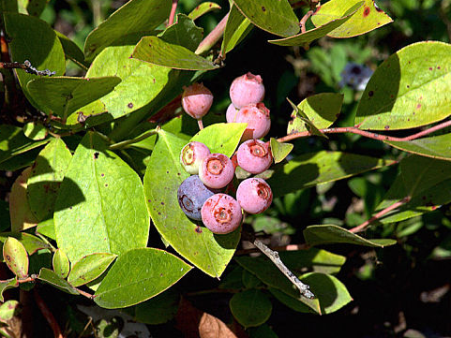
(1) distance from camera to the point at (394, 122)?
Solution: 22.0 cm
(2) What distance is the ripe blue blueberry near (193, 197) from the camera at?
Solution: 19.7 cm
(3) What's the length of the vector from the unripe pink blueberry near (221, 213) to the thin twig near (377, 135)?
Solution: 4.8 cm
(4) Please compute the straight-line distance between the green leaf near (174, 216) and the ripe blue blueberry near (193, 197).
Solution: 0.9 cm
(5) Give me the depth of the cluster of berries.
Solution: 19.3 cm
